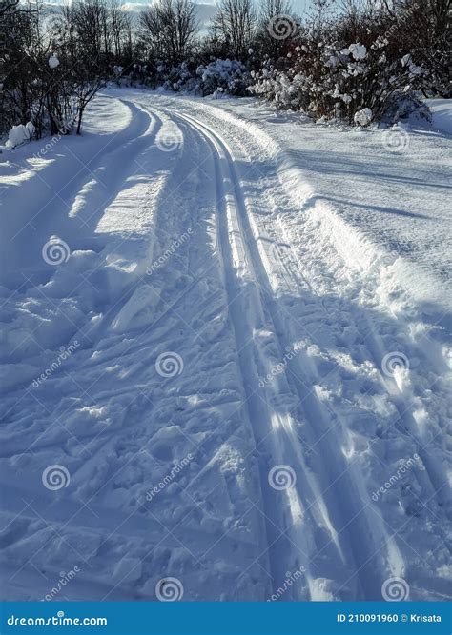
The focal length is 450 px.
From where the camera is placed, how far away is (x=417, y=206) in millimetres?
6469

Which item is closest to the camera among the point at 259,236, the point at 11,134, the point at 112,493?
the point at 112,493

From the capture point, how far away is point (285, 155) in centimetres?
981

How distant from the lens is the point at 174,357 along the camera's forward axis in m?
3.88

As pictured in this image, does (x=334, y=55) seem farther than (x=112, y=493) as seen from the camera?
Yes

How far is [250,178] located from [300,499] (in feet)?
23.5

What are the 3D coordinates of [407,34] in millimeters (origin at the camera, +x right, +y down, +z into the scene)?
(5901, -9200, 14523)

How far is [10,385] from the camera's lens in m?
3.60

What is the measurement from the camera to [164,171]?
8.92 meters

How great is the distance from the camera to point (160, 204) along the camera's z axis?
7191 millimetres

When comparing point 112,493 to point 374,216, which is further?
point 374,216

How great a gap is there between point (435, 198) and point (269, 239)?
2734 mm

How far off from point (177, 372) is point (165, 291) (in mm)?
1393

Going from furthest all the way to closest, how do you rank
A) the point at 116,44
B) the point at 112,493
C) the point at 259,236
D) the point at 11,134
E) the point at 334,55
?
the point at 116,44 > the point at 334,55 > the point at 11,134 > the point at 259,236 > the point at 112,493

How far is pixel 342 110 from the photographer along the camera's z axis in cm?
1422

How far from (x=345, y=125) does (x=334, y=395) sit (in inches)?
482

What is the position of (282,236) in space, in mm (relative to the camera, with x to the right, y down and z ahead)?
(772, -1103, 6086)

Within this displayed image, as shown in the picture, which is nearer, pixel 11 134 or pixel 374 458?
pixel 374 458

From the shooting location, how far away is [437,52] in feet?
46.2

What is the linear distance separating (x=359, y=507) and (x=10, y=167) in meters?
8.49

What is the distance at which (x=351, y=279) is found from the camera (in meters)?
4.81

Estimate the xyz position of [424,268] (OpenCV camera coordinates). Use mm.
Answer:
(1996, -488, 4488)

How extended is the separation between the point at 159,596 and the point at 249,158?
31.0 ft
